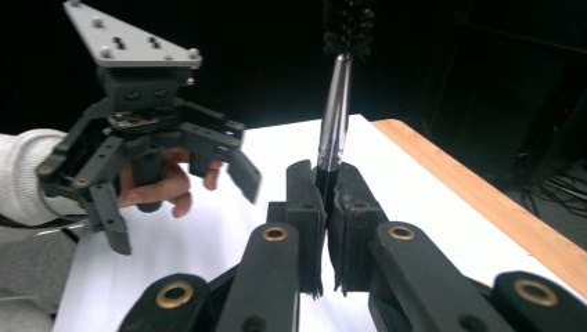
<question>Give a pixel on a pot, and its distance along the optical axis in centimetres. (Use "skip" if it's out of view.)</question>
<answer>skip</answer>
<question>Range to the surface at x=504, y=163? Measure in centimetres. Tell me briefly.</question>
<answer>It's about 147.6 cm away.</answer>
<question>Any idea how far the surface at x=281, y=62 is from the surface at x=255, y=86? Measure in centimetres. Tell me briefly.</question>
<answer>The distance is about 12.2 cm.</answer>
<question>Locate a thin brush and estimate the distance from the camera (centimetres). (Use "skip" if it's out of view.)</question>
<answer>x=337, y=104, 7.8 cm</answer>
